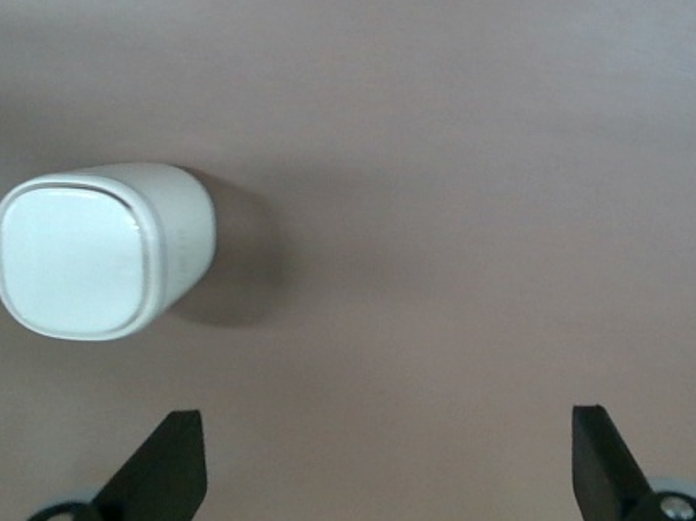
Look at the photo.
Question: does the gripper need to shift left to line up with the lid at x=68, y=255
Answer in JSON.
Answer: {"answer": true}

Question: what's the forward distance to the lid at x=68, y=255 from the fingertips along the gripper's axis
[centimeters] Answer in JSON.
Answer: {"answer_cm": 30.9}

